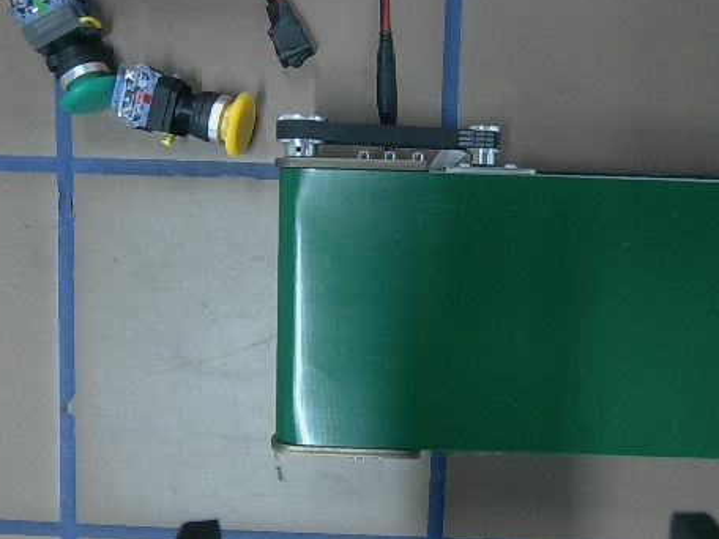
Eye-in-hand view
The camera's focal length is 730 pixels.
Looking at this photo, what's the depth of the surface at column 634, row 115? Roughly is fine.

0.44 metres

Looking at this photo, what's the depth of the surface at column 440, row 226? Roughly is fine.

0.38 metres

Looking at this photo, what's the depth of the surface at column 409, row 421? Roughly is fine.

0.39 metres

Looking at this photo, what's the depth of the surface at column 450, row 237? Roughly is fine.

0.38 metres

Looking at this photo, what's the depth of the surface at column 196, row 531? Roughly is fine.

0.14 metres

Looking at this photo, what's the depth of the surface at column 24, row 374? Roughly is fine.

0.48 metres

